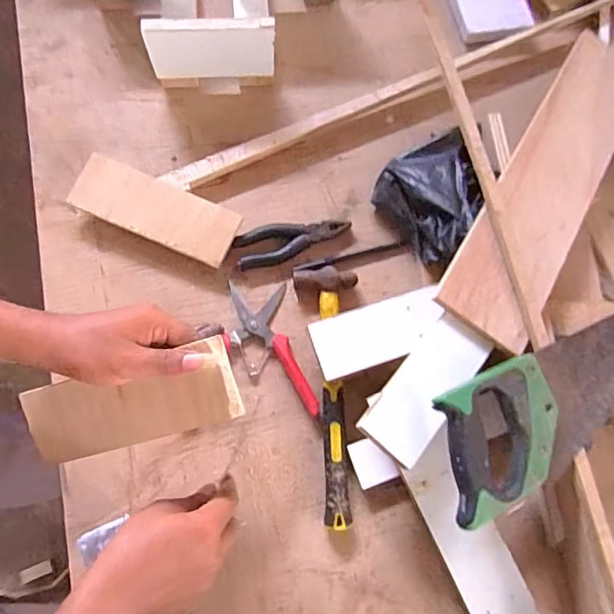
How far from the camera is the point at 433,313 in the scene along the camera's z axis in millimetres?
539

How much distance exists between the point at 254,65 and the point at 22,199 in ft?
3.281

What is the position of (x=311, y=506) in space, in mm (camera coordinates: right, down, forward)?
(5, 215, 538)

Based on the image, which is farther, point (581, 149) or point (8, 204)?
point (8, 204)

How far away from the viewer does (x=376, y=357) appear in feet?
1.739

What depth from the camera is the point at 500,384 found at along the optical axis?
473 mm

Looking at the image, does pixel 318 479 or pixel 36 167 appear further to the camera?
pixel 36 167

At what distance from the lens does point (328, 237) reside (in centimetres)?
61.4

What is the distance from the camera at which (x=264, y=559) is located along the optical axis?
522 mm

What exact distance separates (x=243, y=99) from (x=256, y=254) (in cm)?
22.7

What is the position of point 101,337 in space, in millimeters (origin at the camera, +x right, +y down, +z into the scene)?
(-163, 24, 393)

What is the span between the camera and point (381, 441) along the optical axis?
0.471m

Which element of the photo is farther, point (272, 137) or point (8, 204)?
point (8, 204)

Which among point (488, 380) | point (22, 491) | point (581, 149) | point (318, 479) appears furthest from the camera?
point (22, 491)

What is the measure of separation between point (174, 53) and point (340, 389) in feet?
1.482

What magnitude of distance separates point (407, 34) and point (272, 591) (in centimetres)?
74.8

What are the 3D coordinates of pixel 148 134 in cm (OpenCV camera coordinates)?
(-20.6, -22.5, 64.0)

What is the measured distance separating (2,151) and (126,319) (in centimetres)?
135.0

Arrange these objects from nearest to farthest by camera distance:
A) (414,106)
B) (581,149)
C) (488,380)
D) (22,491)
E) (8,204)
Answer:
(488,380) → (581,149) → (414,106) → (22,491) → (8,204)

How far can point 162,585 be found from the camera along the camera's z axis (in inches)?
15.14

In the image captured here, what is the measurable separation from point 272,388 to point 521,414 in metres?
0.262

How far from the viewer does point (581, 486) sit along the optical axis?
1.595ft

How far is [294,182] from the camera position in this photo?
0.644 m
